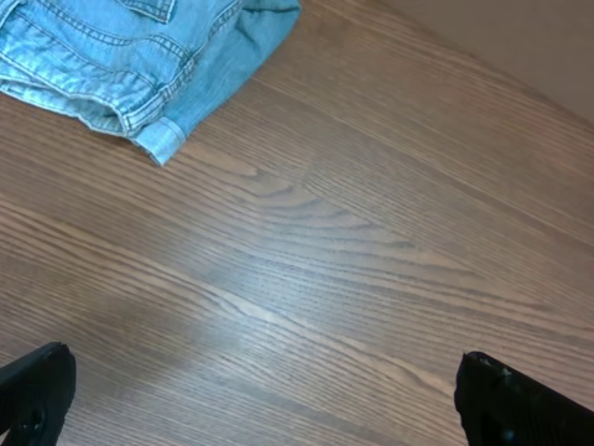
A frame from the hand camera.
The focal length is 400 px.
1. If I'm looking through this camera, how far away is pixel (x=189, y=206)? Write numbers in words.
Thirty-seven centimetres
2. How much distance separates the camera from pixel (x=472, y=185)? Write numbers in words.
Forty-eight centimetres
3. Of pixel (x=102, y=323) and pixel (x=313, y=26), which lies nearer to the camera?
Pixel (x=102, y=323)
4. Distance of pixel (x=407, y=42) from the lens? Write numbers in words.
Forty-eight centimetres
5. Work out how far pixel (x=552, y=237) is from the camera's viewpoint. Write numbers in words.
Fifty centimetres
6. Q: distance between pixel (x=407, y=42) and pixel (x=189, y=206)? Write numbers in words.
Thirty-two centimetres
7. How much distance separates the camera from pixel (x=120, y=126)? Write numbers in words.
Thirty-two centimetres
